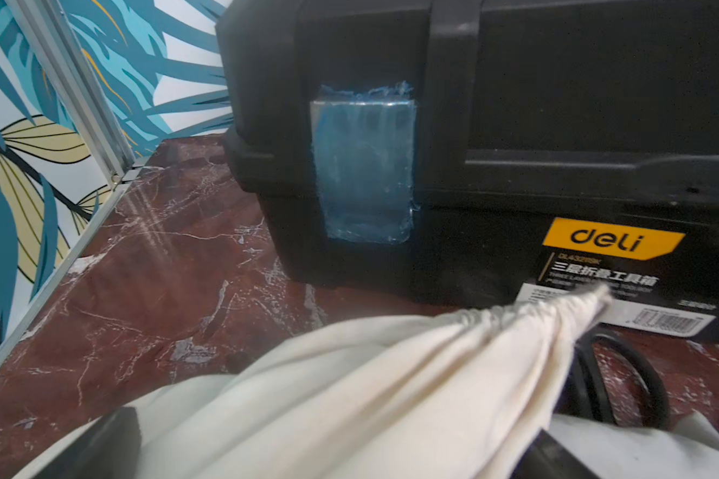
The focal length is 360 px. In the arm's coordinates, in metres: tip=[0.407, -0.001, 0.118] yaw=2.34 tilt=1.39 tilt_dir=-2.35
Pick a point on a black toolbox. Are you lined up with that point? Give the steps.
Black toolbox: at (609, 47)
Where the gripper would land, going straight down: below the image
Gap right in the image ~ 0.109 m
Gap up in the image ~ 0.085 m
Image right, in the arm's axes = (cos(yaw), sin(yaw)) = (cos(2.34), sin(2.34)) = (-0.696, 0.718)
Image up, in the arm's axes = (-sin(yaw), cos(yaw)) = (-0.718, -0.696)
Move = gap right * image right + gap up * image up = 0.109 * (-0.696, 0.718) + 0.085 * (-0.718, -0.696) = (-0.137, 0.019) m
New position = tip + move = (0.407, -0.001) + (-0.137, 0.019) = (0.270, 0.018) m
Length of the move = sqrt((-0.137)**2 + 0.019**2) = 0.138 m
Lined up (within 0.02 m)? 0.138 >= 0.02, so no
